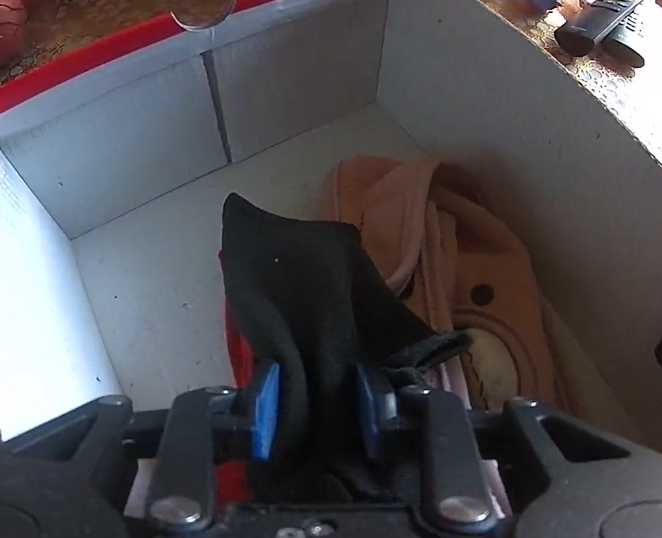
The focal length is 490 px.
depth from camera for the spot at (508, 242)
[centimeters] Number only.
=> 20.9
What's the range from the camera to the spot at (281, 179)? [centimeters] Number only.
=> 25.7
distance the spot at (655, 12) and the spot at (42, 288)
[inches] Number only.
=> 22.6
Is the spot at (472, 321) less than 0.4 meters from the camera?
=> Yes
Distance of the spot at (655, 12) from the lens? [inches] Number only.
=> 14.8
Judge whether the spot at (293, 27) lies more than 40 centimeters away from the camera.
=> No
